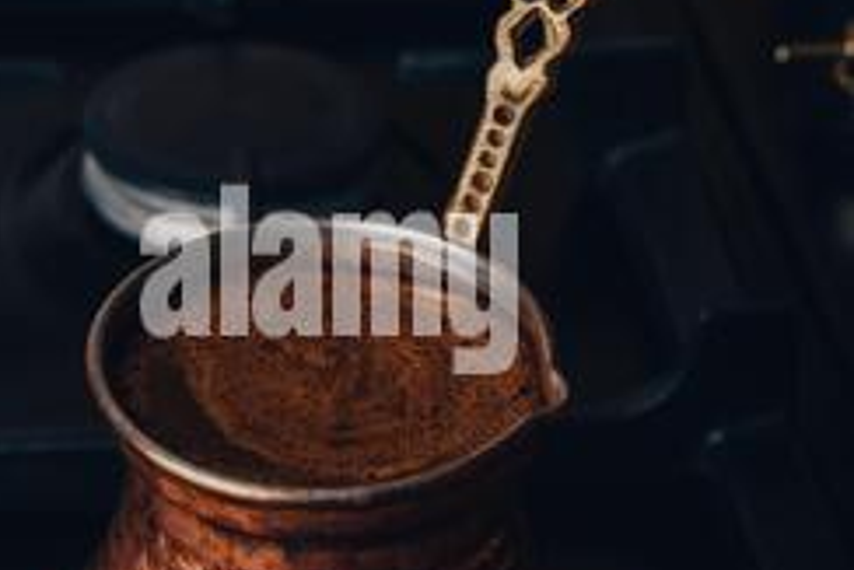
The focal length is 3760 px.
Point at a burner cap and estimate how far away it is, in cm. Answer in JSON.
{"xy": [232, 124], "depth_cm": 88.4}
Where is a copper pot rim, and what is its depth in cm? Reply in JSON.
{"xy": [309, 491], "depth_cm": 62.9}
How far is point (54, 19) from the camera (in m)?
0.970
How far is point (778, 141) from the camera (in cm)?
92.9
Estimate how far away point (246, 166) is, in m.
0.860
